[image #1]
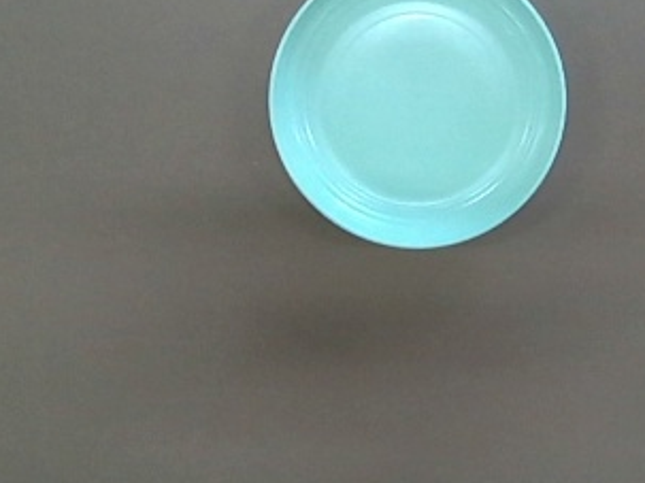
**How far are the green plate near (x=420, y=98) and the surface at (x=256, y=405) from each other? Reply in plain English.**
The green plate near (x=420, y=98) and the surface at (x=256, y=405) sit about 0.260 m from each other.

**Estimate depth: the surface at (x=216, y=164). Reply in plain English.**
Seen from the camera, the surface at (x=216, y=164) lies at a depth of 0.589 m.

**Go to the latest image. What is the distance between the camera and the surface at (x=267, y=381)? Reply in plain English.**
The surface at (x=267, y=381) has a depth from the camera of 0.629 m.

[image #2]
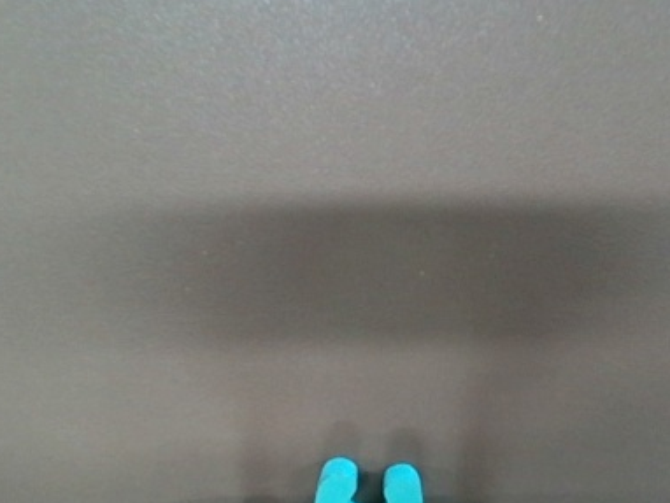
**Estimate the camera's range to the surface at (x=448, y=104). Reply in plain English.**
In camera coordinates, the surface at (x=448, y=104) has a depth of 0.136 m.

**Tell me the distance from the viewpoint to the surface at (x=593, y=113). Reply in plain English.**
The surface at (x=593, y=113) sits 0.134 m from the camera.

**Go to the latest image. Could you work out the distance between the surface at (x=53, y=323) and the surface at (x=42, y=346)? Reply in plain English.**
Straight-line distance, the surface at (x=53, y=323) to the surface at (x=42, y=346): 0.006 m.

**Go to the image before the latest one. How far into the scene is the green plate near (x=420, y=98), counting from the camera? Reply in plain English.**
The green plate near (x=420, y=98) has a depth from the camera of 0.561 m.

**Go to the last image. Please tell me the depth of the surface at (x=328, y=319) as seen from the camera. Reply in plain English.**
From where the picture was taken, the surface at (x=328, y=319) is about 0.147 m away.

